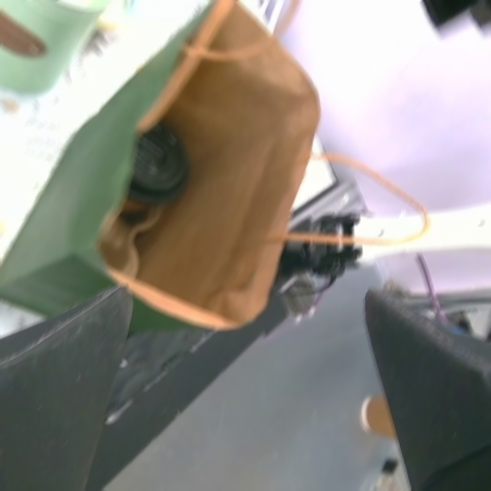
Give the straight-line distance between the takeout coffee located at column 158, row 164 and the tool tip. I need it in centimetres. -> 26.9 cm
